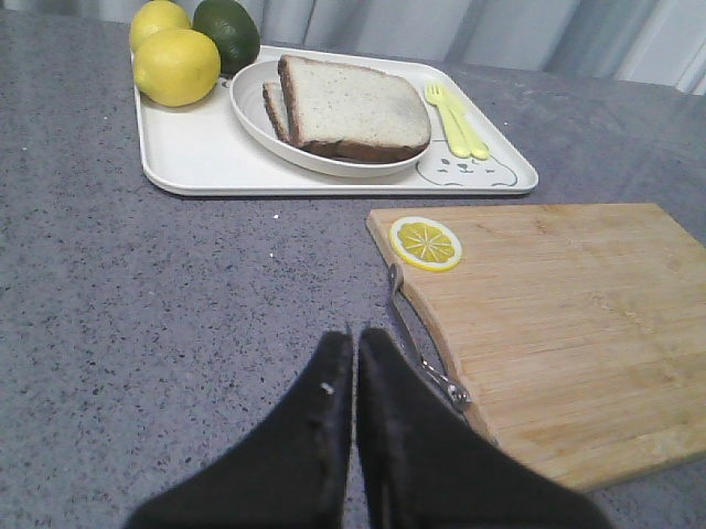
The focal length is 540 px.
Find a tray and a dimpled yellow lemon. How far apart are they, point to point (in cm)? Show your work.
Tray: at (196, 151), depth ≈ 45.4 cm
Dimpled yellow lemon: at (178, 61), depth ≈ 46.1 cm
Gap across the image ≈ 7.9 cm
Depth gap = 46.1 - 45.4 = 0.7 cm
Distance = √(gap across the image² + depth gap²) = √(7.9² + 0.7²) = 7.9 cm
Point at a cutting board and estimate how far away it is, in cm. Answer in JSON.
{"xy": [567, 319], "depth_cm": 38.9}
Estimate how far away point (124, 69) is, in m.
0.53
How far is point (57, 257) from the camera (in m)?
0.34
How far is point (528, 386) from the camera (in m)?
0.33
